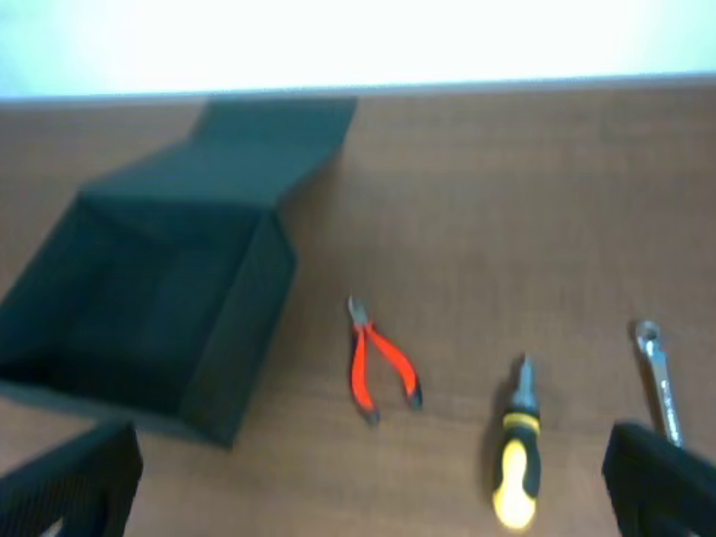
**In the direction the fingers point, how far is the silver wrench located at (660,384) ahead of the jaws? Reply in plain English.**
About 21.4cm along the axis.

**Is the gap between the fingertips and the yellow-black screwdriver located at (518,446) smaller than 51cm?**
yes

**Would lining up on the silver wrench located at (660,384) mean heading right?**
yes

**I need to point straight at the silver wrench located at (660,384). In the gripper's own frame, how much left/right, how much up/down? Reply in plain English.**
It's 21.0cm to the right and 15.3cm down in the gripper's frame.

